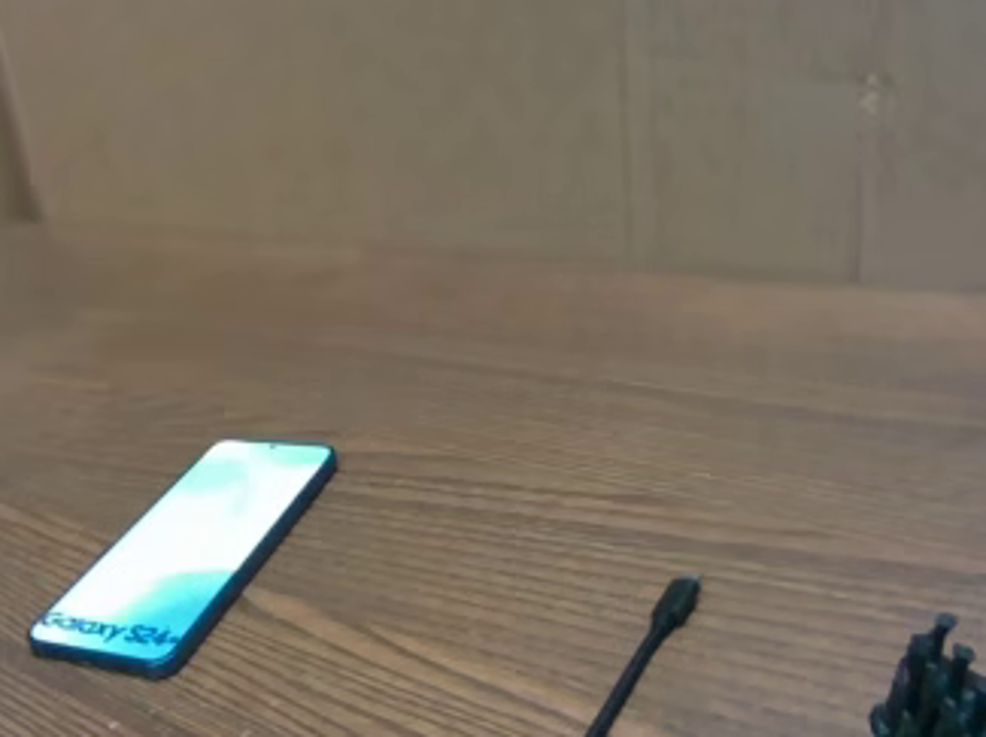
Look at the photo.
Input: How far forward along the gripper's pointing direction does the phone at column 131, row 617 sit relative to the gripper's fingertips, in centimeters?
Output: 24.8 centimeters
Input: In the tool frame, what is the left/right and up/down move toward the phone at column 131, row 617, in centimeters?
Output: left 11.7 centimeters, down 20.2 centimeters
